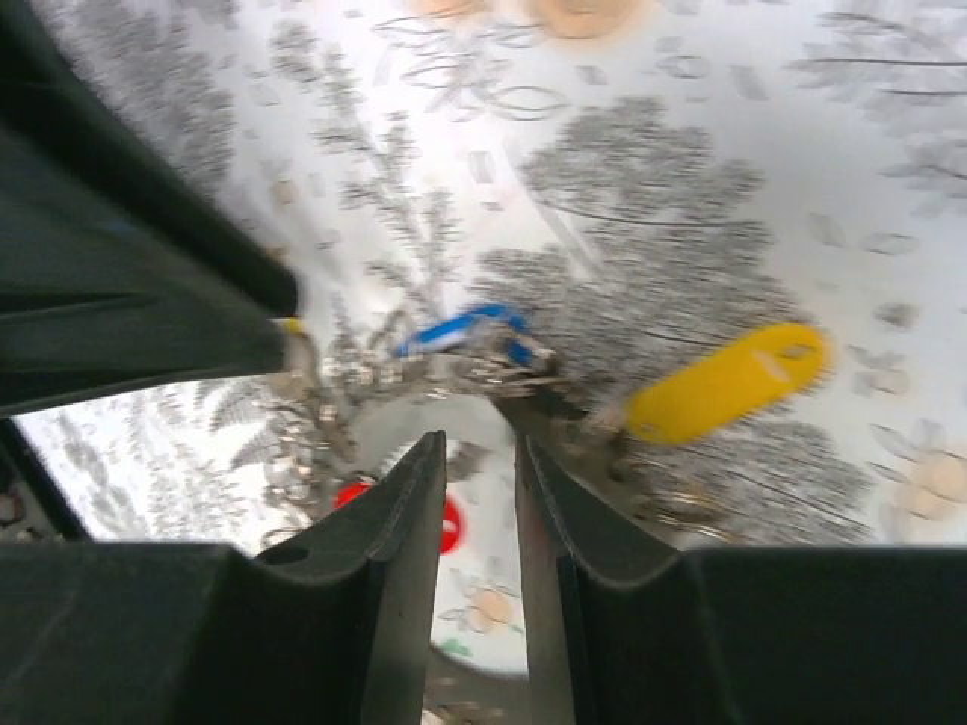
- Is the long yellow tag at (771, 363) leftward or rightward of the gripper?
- right
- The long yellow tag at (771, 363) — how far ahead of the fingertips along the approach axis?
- about 1.0 cm
